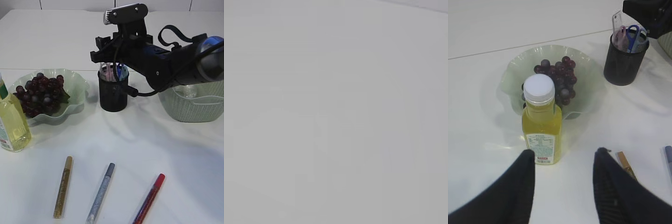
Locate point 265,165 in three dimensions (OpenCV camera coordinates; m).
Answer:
(-0.063, 0.047, 0.501)

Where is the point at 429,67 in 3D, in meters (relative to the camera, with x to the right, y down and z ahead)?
(0.113, -0.053, 0.696)

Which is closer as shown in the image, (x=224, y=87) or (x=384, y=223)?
(x=384, y=223)

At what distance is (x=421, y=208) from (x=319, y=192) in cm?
8.3

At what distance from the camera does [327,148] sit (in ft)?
1.737

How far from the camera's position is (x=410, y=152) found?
52.5 centimetres

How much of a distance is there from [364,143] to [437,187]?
0.290 feet

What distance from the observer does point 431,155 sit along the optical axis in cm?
52.2

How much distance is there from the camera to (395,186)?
479mm

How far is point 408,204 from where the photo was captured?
0.457 metres

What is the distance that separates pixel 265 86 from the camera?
2.097 feet

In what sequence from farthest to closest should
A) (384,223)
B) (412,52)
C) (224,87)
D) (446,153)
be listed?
(412,52), (224,87), (446,153), (384,223)

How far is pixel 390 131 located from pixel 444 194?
0.106 metres

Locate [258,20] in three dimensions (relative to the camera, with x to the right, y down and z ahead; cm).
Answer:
(-11.4, -13.4, 83.1)

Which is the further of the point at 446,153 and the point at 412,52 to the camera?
the point at 412,52

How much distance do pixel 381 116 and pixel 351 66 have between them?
128mm

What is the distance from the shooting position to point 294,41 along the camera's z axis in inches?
30.15

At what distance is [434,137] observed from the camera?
55.2 cm

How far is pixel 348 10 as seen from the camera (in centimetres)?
87.8

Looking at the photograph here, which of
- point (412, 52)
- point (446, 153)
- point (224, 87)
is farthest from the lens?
point (412, 52)

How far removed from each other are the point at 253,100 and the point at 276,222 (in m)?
0.208

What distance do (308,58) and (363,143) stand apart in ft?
0.684

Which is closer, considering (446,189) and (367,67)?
(446,189)
